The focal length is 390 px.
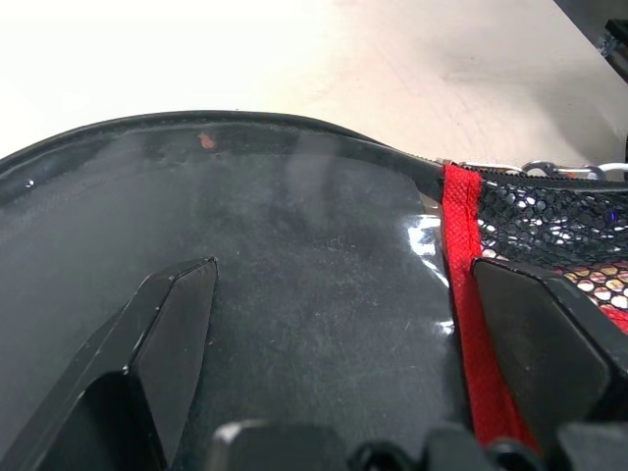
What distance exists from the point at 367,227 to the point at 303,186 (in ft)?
0.081

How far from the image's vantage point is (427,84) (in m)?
0.210

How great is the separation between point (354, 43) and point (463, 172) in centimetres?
16.2

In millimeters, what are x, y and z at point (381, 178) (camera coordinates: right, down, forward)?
(21, -20, 124)

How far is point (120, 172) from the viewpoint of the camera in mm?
131

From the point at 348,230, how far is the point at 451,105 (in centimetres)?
12.0

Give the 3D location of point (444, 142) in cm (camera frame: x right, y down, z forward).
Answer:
(6.0, -4.5, 18.0)

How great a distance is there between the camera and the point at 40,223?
0.118 meters

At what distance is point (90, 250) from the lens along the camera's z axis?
0.114m

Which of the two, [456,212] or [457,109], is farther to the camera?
[457,109]

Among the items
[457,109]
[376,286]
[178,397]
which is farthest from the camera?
[457,109]

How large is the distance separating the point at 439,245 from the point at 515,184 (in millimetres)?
30

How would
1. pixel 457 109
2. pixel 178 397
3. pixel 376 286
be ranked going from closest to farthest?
pixel 178 397 < pixel 376 286 < pixel 457 109

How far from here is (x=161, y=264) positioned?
0.366 feet

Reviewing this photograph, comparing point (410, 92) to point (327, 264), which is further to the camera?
point (410, 92)

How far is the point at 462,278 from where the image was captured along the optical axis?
105 millimetres

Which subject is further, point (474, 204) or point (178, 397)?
point (474, 204)

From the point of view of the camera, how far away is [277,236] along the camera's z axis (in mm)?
117

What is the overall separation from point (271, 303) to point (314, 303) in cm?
1.2

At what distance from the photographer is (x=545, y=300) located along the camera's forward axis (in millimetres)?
73

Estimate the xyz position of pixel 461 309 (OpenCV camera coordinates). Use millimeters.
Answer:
(38, 18, 101)

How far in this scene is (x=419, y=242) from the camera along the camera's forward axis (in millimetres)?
113

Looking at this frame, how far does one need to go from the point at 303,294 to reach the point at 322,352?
17 millimetres
